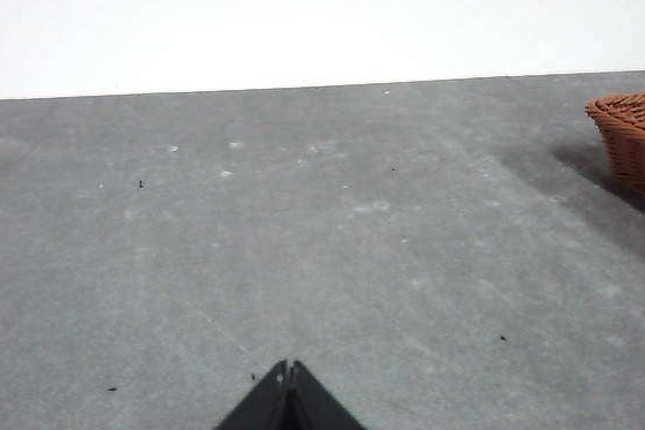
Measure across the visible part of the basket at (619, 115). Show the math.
Real span: about 7.7 cm
Edge pixels: (616, 96), (616, 181)
Span in the image = 181 - 96 = 85 px
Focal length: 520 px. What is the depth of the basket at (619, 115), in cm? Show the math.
Distance from the camera = focal length * real span / span in the image = 520 * 7.7 / 85 = 47.1 cm
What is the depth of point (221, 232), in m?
0.399
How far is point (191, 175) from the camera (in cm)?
48.0
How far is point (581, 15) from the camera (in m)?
0.730
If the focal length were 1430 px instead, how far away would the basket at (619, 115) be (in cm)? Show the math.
Distance from the camera = focal length * real span / span in the image = 1430 * 7.7 / 85 = 129.5 cm
